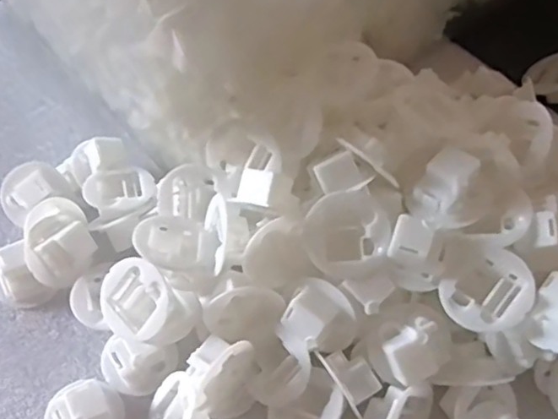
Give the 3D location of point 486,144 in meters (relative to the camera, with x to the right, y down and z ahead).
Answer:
(0.081, -0.025, 0.259)

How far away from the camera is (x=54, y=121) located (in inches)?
13.39

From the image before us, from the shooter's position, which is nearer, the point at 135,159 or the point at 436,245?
the point at 436,245

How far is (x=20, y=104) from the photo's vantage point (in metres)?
0.350

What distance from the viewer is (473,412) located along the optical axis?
0.798 feet

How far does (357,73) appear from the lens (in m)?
0.274

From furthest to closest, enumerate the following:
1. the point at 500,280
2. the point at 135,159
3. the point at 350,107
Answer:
the point at 135,159
the point at 350,107
the point at 500,280

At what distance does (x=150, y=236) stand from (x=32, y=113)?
0.136 m

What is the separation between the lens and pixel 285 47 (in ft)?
0.855

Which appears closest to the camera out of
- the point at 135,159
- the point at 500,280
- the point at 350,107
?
the point at 500,280

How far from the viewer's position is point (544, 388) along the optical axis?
0.849 feet

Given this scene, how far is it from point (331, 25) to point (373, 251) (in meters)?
0.092

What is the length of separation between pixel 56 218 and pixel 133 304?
63 mm

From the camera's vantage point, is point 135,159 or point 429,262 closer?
point 429,262

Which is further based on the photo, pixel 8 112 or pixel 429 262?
pixel 8 112

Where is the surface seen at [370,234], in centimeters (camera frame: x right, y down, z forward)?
(3.5, 1.0, 24.6)

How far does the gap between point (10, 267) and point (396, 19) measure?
0.211 m

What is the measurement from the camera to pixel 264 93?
26.6cm

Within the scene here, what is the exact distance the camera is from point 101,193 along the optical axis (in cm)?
30.1

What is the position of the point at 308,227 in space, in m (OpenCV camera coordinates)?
(0.011, 0.008, 0.247)

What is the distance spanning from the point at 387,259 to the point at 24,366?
0.536 ft

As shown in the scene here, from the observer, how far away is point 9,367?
0.266 m

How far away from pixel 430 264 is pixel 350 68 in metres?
0.089
